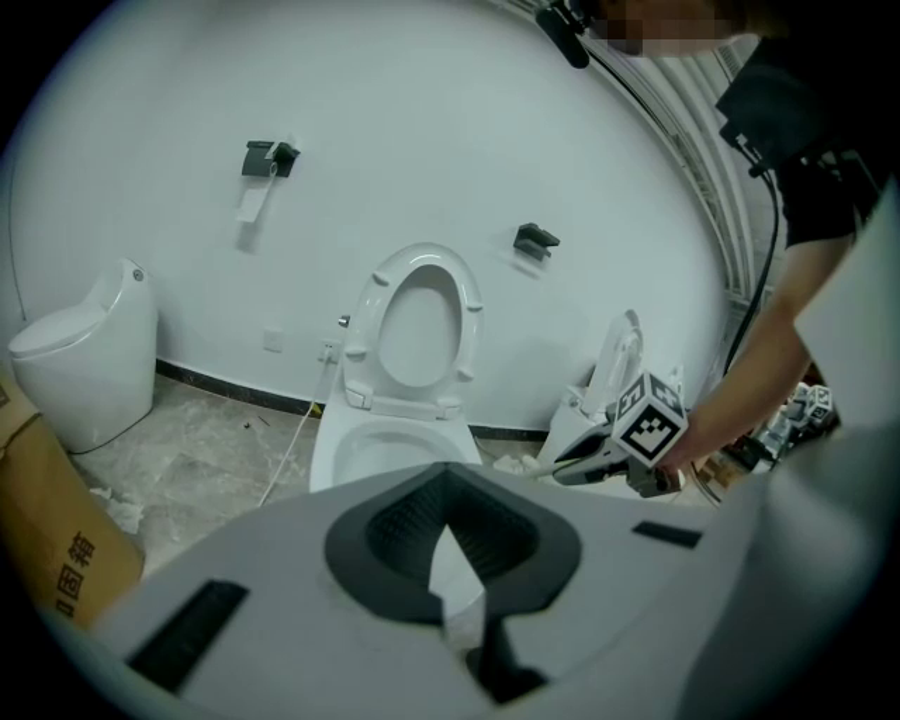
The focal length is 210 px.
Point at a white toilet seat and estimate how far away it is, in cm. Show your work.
Pixel: (411, 346)
Endpoints: (401, 416), (427, 244)
Size in the image = √((427 − 401)² + (416 − 244)²) = 174 px
Physical size ≈ 45.3 cm
Depth = focal length × physical size / size in the image = 210 × 45.3 / 174 = 54.7 cm
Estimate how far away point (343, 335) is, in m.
0.818
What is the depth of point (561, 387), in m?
1.243
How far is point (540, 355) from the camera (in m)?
1.110
